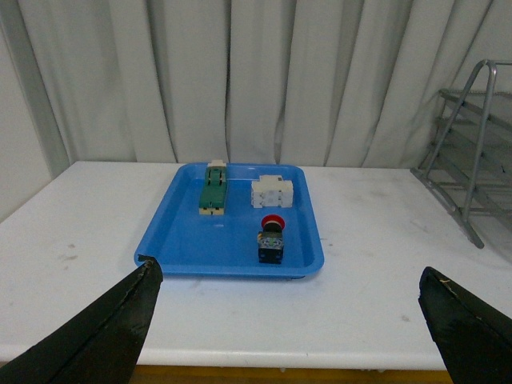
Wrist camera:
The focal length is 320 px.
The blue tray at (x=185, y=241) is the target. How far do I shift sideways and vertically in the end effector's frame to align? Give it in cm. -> Move 12.2 cm to the left and 24.9 cm down.
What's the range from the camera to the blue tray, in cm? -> It's 51.4 cm away.
